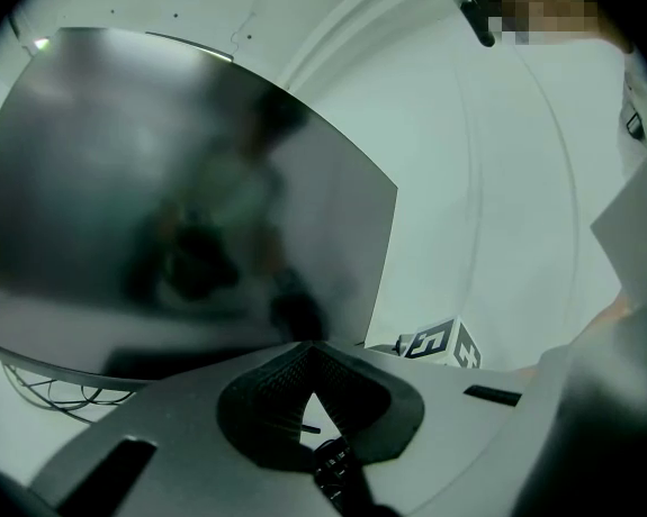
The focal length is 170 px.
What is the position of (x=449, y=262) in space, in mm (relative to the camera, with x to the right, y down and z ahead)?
(373, 11, 445)

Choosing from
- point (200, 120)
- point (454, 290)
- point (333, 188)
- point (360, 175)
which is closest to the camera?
point (200, 120)

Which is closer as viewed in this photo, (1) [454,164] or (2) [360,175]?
(2) [360,175]

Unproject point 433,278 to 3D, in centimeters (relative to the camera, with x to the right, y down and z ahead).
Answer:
(33.6, 5.9, 47.2)

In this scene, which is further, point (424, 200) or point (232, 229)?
point (424, 200)

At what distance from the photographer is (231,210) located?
142 millimetres

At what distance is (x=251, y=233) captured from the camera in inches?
6.25

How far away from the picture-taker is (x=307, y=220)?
0.660 ft

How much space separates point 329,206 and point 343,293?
0.137 meters

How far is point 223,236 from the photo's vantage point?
0.140m

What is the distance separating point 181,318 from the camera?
4.79 inches

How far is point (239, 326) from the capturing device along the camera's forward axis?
0.161 metres

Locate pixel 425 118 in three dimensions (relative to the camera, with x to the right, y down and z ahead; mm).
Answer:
(461, -613, 566)

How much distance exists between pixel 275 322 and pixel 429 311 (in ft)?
1.537

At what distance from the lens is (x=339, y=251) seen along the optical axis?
0.245m

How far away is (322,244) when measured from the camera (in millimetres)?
222

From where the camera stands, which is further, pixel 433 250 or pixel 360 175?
pixel 433 250

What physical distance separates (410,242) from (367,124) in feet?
2.764

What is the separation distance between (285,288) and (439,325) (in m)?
0.178

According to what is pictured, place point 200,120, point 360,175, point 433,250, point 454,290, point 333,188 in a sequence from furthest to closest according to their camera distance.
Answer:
point 433,250, point 454,290, point 360,175, point 333,188, point 200,120

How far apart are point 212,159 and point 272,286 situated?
142 mm

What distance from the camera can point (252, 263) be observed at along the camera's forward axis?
0.537ft

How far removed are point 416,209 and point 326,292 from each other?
514 millimetres
